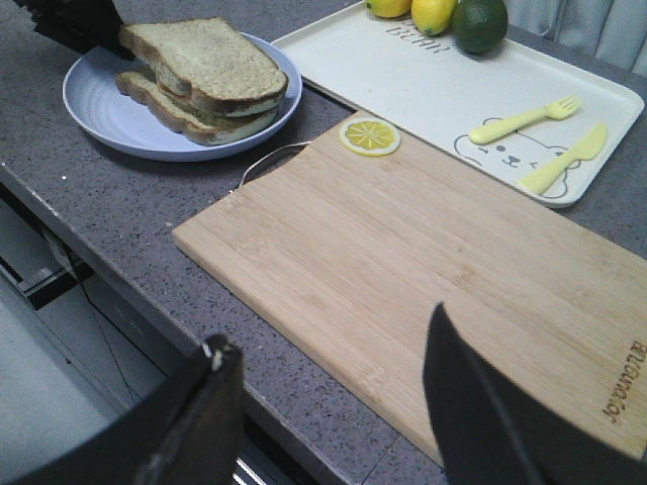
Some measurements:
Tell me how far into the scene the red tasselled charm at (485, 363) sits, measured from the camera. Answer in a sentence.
I can't spot any red tasselled charm.
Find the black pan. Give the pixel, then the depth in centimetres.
This photo doesn't show any black pan.
does the brown-crusted bread slice at (207, 56) sit further than 20 centimetres away from the lens
(yes/no)
Yes
